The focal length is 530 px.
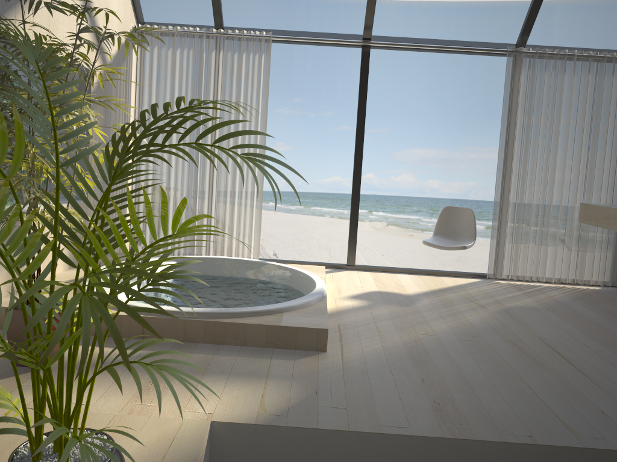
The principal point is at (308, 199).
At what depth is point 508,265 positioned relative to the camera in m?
4.81

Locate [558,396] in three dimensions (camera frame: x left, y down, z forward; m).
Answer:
(-1.14, 0.90, 2.43)

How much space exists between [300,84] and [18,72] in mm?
12194

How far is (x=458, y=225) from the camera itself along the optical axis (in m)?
4.61

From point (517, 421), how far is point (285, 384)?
38.1 inches

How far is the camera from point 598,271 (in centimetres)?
480

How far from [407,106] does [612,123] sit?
10.4 m

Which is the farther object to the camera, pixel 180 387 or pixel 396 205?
pixel 396 205

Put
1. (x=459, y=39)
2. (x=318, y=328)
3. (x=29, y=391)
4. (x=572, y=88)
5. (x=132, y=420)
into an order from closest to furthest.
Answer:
(x=132, y=420), (x=29, y=391), (x=318, y=328), (x=572, y=88), (x=459, y=39)

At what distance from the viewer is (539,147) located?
4.77 metres

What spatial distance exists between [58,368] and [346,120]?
1407 centimetres

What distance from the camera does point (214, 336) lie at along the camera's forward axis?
110 inches

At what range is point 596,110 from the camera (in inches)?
186

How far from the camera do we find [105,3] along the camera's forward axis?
4085mm

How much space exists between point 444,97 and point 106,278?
1443 cm

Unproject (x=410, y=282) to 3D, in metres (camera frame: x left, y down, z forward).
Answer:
(-0.88, 0.72, 4.60)

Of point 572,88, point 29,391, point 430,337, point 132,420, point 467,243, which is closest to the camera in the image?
point 132,420

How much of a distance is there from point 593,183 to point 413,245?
10.5 meters

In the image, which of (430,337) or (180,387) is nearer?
(180,387)

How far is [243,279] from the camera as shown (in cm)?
423

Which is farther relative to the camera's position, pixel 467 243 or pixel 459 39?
pixel 459 39

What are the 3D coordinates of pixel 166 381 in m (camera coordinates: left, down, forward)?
(0.32, 0.41, 1.19)

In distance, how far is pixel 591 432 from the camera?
210cm
